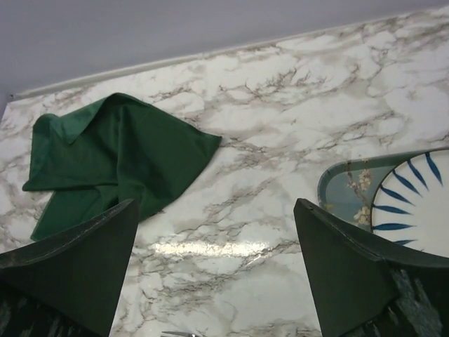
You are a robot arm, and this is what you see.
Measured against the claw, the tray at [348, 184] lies right.
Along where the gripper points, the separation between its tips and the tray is 6.3 inches.
